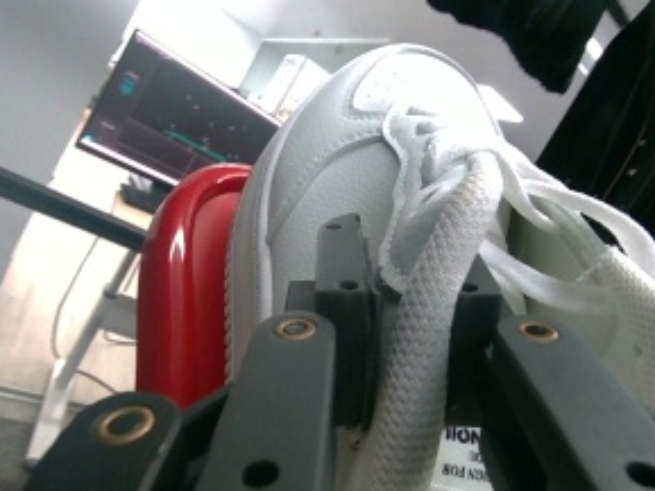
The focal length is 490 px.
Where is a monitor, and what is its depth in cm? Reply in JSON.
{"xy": [171, 123], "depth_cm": 144.0}
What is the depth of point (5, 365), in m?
1.60
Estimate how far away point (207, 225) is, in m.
0.20
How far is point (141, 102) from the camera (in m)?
1.37
